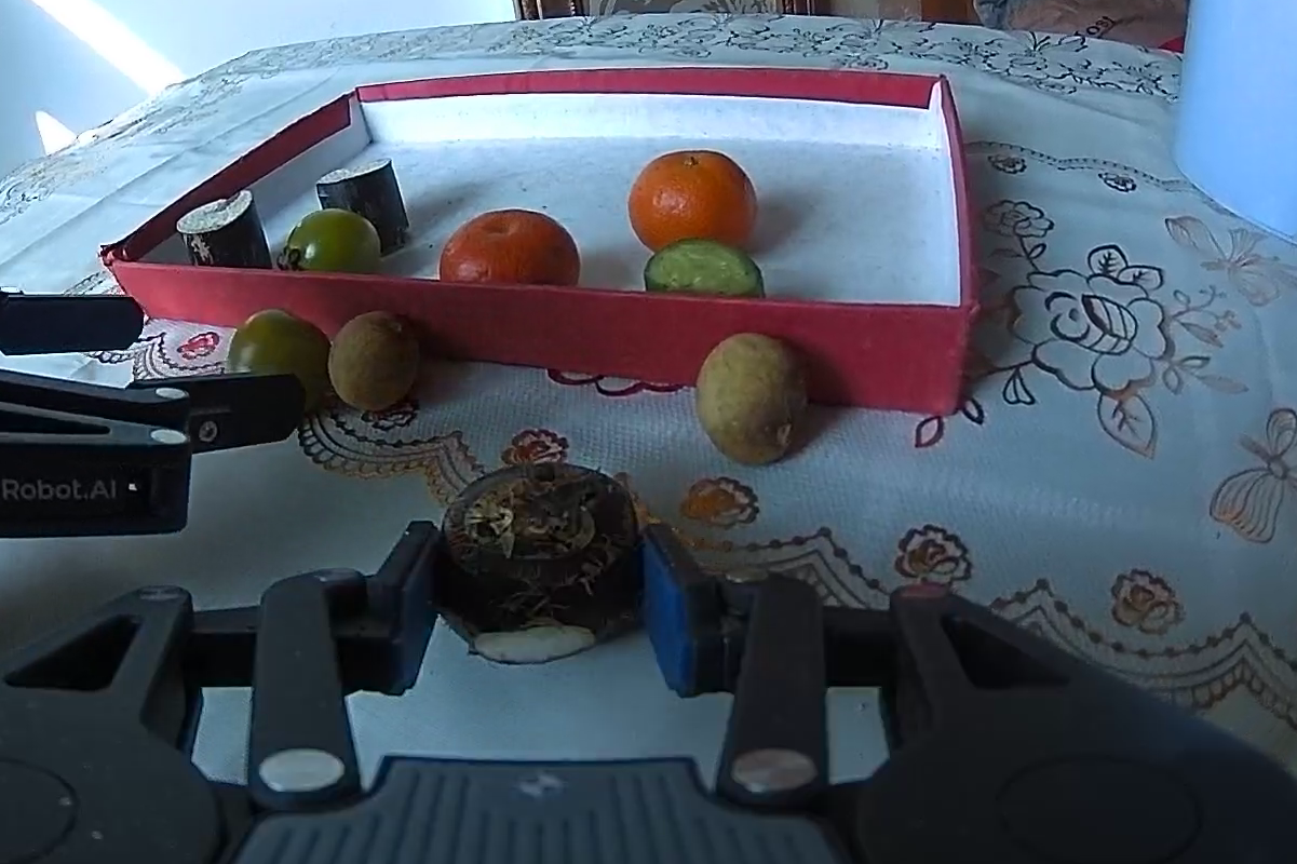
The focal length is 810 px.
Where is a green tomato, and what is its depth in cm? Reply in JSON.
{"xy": [336, 242], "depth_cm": 28.4}
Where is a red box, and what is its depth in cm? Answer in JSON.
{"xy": [852, 159], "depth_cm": 32.0}
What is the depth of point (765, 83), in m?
0.341
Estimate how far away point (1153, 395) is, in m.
0.177
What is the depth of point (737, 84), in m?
0.346
